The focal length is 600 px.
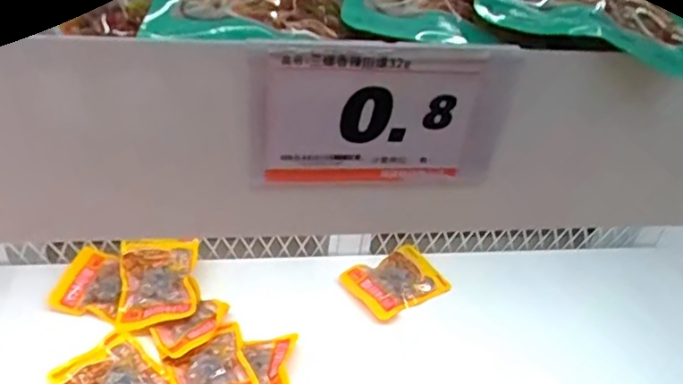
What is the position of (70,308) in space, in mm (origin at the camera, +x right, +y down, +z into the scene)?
(-291, 125, 645)

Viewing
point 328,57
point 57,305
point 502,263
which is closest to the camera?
point 328,57

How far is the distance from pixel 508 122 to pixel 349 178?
68mm

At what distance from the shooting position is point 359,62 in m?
0.217

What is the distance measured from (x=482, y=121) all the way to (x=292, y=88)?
0.078 metres

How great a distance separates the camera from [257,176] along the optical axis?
0.244 meters

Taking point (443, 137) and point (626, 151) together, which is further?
point (626, 151)

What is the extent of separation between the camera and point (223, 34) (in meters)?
0.228

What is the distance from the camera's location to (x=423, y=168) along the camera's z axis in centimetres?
25.2

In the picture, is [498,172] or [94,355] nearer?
[498,172]

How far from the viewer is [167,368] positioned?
591 mm

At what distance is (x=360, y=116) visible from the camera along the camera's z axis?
0.233 meters

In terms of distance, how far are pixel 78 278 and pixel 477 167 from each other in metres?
0.551

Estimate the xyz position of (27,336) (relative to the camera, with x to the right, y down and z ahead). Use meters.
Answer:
(-0.325, 0.149, 0.622)

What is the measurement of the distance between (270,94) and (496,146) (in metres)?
0.097

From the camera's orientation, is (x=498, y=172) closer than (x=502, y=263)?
Yes

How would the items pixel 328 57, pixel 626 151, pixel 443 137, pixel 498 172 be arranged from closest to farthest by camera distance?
pixel 328 57
pixel 443 137
pixel 626 151
pixel 498 172

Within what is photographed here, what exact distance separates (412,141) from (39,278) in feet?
1.881

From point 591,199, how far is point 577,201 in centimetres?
1.5

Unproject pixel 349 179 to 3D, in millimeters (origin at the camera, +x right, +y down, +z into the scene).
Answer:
(3, -6, 255)

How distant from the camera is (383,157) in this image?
0.808 feet

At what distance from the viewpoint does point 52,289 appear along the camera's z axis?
0.658 meters

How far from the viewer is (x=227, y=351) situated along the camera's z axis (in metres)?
0.603
